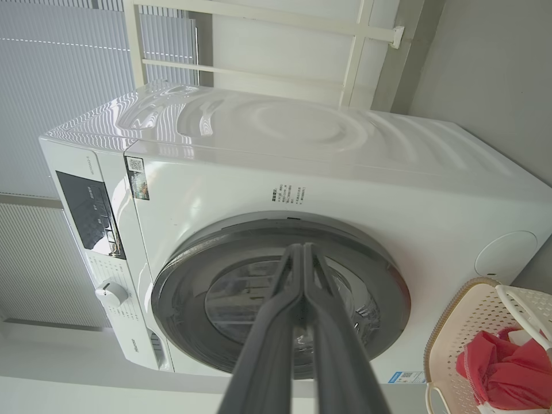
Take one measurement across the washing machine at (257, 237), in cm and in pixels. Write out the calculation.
Actual span ≈ 77.4 cm
Edges: (66, 213), (518, 272)
Apparent span = √((518 − 66)² + (272 − 213)²) = 456 px
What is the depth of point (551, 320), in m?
0.35
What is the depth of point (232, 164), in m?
0.40
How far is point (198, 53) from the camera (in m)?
1.08
